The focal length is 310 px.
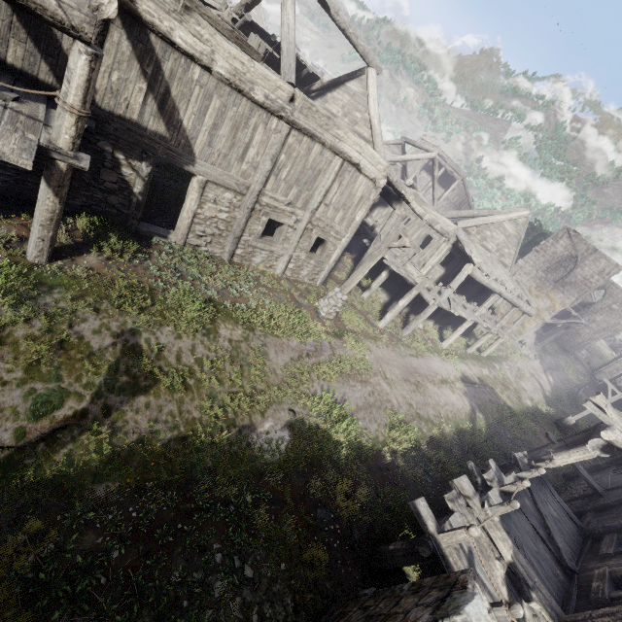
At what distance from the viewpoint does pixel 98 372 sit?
19.8ft

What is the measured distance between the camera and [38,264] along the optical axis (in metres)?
6.89

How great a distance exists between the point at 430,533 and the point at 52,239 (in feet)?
32.6

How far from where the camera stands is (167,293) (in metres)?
8.38

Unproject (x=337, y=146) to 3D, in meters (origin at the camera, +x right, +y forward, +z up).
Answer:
(0.90, 10.50, 5.56)

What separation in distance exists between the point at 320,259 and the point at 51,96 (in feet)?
31.6

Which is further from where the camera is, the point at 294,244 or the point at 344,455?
the point at 294,244

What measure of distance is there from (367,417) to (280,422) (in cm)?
359

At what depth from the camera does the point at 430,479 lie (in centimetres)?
1032

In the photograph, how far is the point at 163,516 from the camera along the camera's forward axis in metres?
5.25

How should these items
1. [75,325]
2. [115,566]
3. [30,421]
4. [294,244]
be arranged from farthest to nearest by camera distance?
[294,244] → [75,325] → [30,421] → [115,566]

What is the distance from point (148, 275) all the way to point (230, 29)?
6.53m

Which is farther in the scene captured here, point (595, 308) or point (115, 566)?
point (595, 308)

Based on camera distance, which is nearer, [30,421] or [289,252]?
[30,421]

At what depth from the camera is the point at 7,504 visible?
429 cm

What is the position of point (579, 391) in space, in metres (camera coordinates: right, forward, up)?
(29.22, 33.81, -8.72)

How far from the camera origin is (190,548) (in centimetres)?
514

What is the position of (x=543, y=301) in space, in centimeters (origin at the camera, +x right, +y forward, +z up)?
(2289, 3058, 91)

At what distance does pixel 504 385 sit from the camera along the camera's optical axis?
75.6ft

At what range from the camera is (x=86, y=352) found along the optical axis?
6152 mm

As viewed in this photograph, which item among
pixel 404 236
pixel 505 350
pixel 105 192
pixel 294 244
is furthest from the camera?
pixel 505 350

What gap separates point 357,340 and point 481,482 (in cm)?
656

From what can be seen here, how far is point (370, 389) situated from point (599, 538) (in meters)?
7.72
